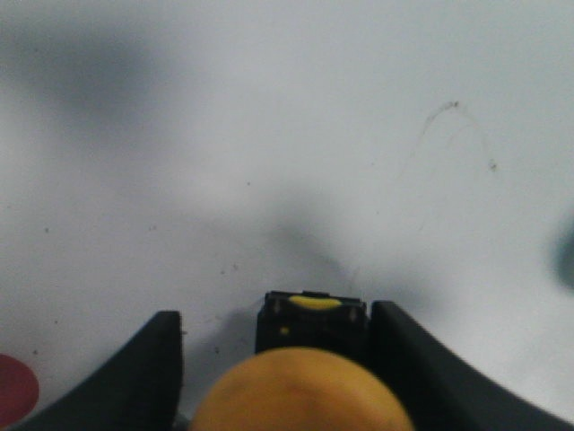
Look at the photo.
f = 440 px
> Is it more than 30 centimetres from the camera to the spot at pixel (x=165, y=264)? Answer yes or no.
No.
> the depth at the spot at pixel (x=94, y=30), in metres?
0.152 metres.
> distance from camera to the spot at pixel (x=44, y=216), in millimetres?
152 millimetres.
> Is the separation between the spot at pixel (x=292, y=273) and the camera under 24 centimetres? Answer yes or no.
Yes.
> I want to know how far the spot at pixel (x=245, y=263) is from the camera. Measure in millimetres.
148 millimetres.
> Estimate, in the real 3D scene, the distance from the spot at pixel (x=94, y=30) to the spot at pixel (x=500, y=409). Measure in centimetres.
15.8 centimetres.
